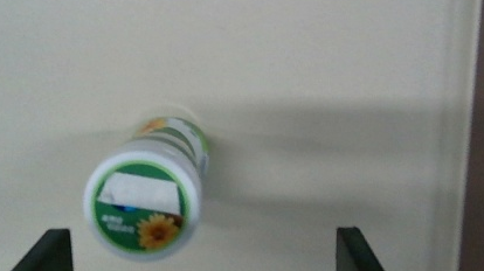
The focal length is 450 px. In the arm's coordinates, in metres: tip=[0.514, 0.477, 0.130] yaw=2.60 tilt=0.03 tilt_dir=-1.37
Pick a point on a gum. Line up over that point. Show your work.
Gum: pixel (146, 199)
Where the gripper would land: (225, 137)
Error right in the image: about -0.024 m
Error up in the image: about 0.005 m, after correcting for the viewing angle (in raw pixels, the point is below the landing spot)
Image right, in the arm's axes = (cos(yaw), sin(yaw)) = (cos(2.60), sin(2.60)) = (-0.857, 0.516)
Image up, in the arm's axes = (-sin(yaw), cos(yaw)) = (-0.516, -0.857)
Move = error right * image right + error up * image up = -0.024 * (-0.857, 0.516) + 0.005 * (-0.516, -0.857) = (0.018, -0.017) m
Goal = tip + move = (0.514, 0.477) + (0.018, -0.017) = (0.532, 0.460) m
Distance to move = sqrt(0.018^2 + (-0.017)^2) = 0.025 m
Already lined up (within 0.02 m)? 0.025 >= 0.02, so no
